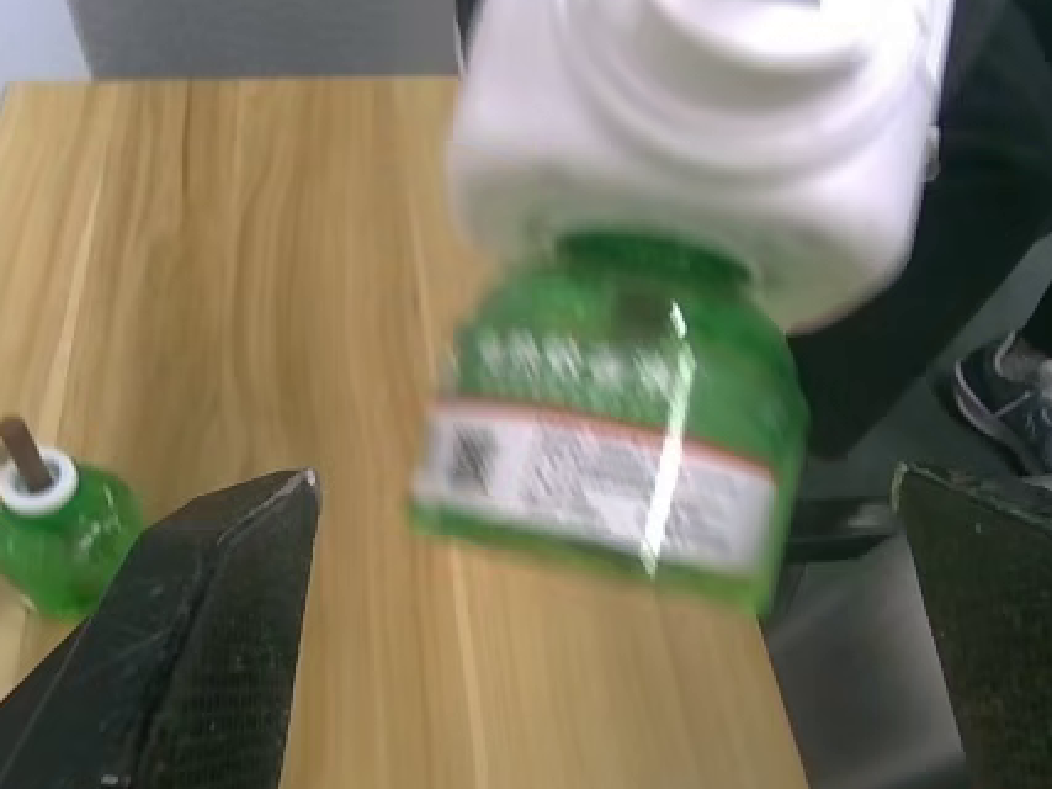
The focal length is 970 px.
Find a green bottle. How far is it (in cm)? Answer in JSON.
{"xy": [617, 427], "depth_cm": 9.0}
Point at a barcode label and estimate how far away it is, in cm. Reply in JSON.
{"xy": [572, 477], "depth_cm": 9.0}
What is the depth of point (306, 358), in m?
0.386
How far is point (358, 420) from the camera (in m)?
0.368
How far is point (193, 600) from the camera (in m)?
0.070
